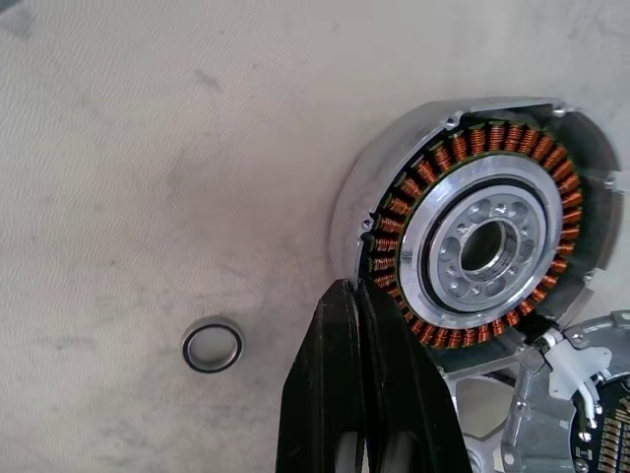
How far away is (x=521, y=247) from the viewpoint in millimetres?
120

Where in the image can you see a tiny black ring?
(212, 344)

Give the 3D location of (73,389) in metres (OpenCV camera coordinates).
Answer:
(-0.066, 0.043, 0.109)

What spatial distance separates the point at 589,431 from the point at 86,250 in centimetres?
14.7

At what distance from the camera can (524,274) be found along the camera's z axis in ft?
0.41

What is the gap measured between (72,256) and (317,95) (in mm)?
77

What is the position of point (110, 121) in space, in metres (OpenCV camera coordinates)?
(-0.047, -0.028, 0.093)

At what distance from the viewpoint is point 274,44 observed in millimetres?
100

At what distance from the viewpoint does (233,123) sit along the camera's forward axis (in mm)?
102

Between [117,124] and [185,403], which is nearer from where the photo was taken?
[117,124]

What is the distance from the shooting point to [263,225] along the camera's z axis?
4.42 inches

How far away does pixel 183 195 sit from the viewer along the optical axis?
0.339 feet

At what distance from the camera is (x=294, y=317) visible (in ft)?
0.41

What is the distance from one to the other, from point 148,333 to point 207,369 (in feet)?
0.07

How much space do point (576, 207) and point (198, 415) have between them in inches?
5.33

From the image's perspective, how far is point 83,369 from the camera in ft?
0.35
